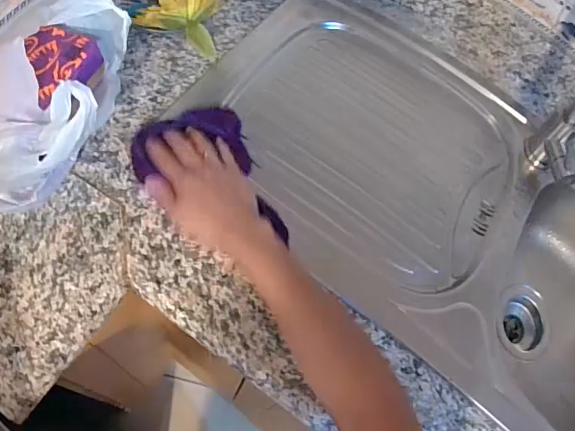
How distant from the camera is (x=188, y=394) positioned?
116.7cm

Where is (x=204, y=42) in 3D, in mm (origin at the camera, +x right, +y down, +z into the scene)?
(-100, -237, 617)

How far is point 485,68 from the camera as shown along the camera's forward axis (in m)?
0.699

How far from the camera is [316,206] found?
0.556 meters

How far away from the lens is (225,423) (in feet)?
3.717

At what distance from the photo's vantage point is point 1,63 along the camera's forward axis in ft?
1.344

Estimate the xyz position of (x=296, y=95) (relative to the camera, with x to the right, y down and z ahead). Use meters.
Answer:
(0.018, -0.159, 0.626)

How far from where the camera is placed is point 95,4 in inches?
17.33

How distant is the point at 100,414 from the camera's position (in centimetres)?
102.1

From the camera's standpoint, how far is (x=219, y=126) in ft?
1.745

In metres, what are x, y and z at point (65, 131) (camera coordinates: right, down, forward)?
(-0.185, -0.077, 0.375)

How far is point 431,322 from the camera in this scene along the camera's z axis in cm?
50.1
